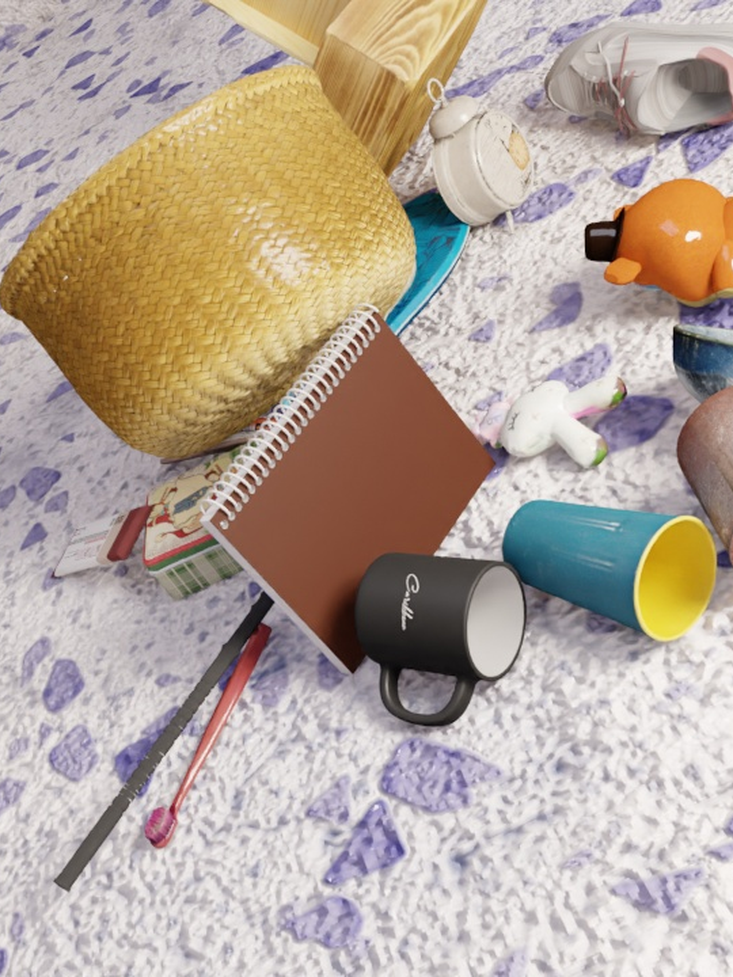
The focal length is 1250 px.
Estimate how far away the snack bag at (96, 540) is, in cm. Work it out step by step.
Edges: (53, 574), (150, 507)
Real span across the view: about 10.5 cm
Span in pixels = sqrt((150 - 53)^2 + (574 - 507)^2) = 118 px
Distance = focal length * real span / span in pixels = 1250 * 10.5 / 118 = 111.2 cm
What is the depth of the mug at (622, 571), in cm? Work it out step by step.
Edges: (515, 512), (711, 597)
Real span across the view: about 13.8 cm
Span in pixels = sqrt((711 - 515)^2 + (597 - 512)^2) = 214 px
Distance = focal length * real span / span in pixels = 1250 * 13.8 / 214 = 80.6 cm
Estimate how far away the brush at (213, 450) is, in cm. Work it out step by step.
Edges: (163, 463), (256, 429)
Real span across the view: about 9.2 cm
Span in pixels = sqrt((256 - 163)^2 + (463 - 429)^2) = 99 px
Distance = focal length * real span / span in pixels = 1250 * 9.2 / 99 = 116.2 cm
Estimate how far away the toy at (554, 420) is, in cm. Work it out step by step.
Edges: (482, 437), (624, 383)
Real span across the view: about 11.6 cm
Span in pixels = sqrt((624 - 482)^2 + (437 - 383)^2) = 152 px
Distance = focal length * real span / span in pixels = 1250 * 11.6 / 152 = 95.4 cm
